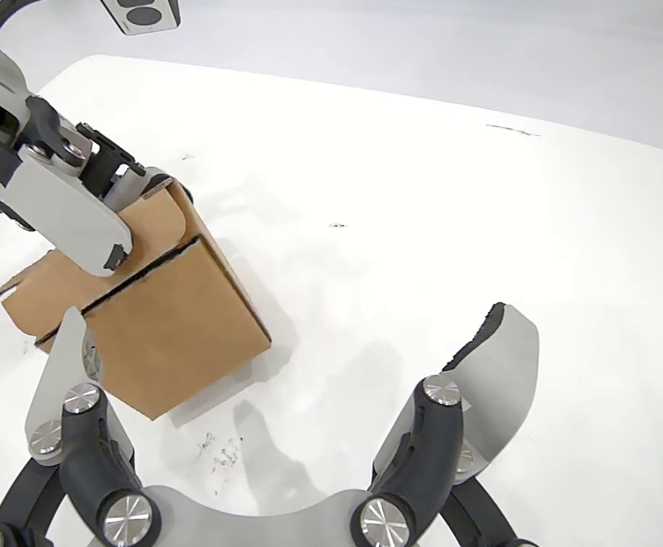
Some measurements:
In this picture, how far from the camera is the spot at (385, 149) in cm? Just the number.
28.9
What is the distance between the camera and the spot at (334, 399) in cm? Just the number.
19.4
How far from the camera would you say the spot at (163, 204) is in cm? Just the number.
13.1
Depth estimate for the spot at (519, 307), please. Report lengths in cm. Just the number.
21.0
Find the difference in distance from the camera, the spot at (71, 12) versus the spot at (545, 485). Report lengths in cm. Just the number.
250.9
